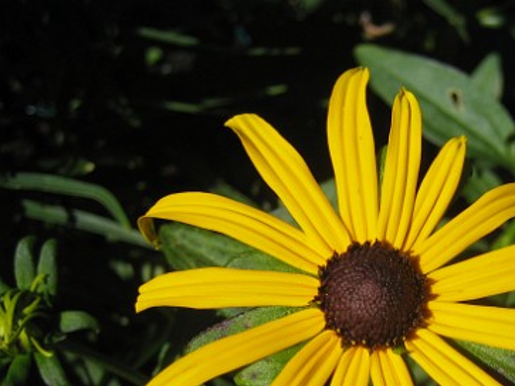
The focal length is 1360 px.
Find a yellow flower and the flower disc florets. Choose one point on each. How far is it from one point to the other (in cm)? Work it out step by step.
Yellow flower: at (368, 315), depth: about 19.0 cm
Flower disc florets: at (372, 295), depth: about 19.0 cm
Gap in the image plane: about 0.3 cm
Depth gap = 19.0 - 19.0 = 0.0 cm
Straight-line distance = sqrt(gap in the image plane^2 + depth gap^2) = sqrt(0.3^2 + 0.0^2) = 0.3 cm
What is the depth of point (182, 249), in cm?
21.3
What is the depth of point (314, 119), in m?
0.27
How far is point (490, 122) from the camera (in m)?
0.25
